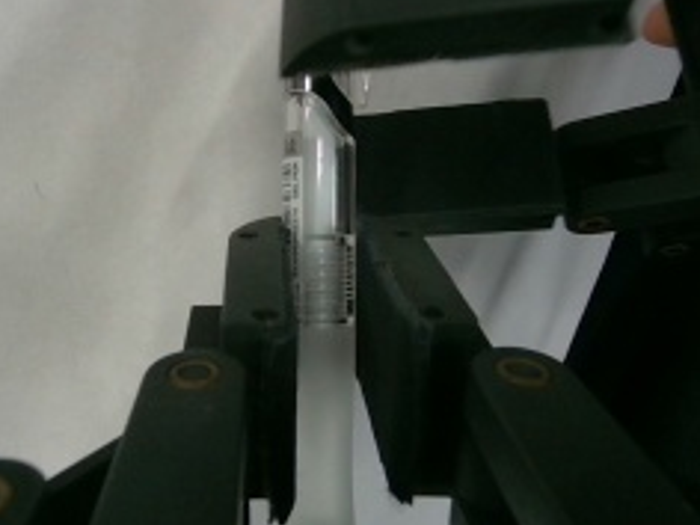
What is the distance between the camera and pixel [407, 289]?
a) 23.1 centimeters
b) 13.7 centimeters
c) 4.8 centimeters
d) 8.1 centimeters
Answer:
d
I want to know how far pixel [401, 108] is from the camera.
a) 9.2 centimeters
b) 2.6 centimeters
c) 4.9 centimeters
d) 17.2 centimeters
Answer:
d
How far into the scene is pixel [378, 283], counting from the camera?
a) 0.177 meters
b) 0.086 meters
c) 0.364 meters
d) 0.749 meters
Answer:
b
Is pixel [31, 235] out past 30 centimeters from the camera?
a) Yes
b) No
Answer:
b
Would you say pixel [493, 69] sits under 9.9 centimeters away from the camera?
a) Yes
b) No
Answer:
b
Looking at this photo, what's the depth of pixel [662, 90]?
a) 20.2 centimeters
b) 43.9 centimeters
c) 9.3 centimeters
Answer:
a
